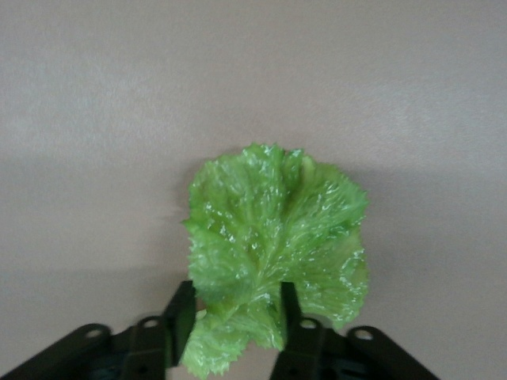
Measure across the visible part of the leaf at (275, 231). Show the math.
True size ≈ 12.3 cm
Endpoints: (274, 347), (277, 145)
Size in pixels = √((277 − 274)² + (347 − 145)²) = 202 px
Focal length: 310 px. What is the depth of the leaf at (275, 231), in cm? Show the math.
Depth = focal length × true size / size in pixels = 310 × 12.3 / 202 = 18.9 cm
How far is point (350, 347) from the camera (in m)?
0.10
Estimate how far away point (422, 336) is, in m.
0.22
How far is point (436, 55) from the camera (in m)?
0.19
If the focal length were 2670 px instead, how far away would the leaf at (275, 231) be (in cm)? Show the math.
Depth = focal length × true size / size in pixels = 2670 × 12.3 / 202 = 162.6 cm
